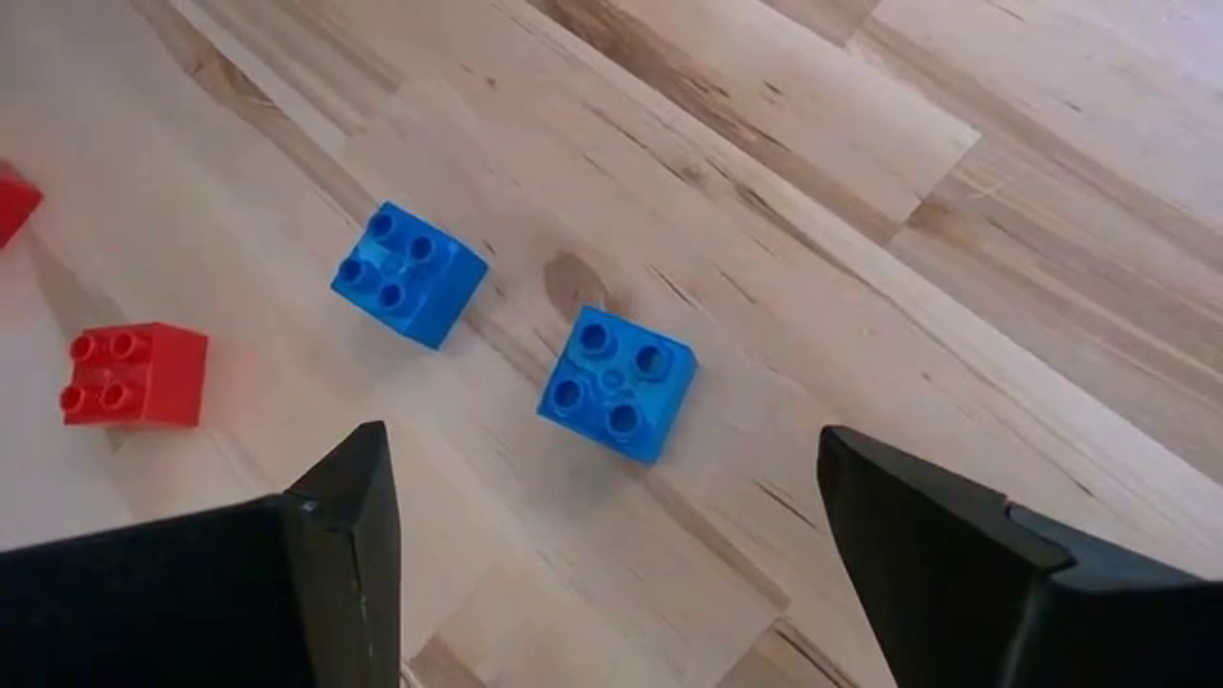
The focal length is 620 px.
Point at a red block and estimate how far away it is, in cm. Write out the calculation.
Position in the image: (138, 362)
Opposite edges: (132, 425), (134, 326)
Size in the image = √((134 − 132)² + (425 − 326)²) = 99 px
True size ≈ 3.1 cm
Distance = focal length × true size / size in the image = 620 × 3.1 / 99 = 19.4 cm
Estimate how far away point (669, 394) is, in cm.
15.8
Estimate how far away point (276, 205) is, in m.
0.223
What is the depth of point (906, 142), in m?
0.179
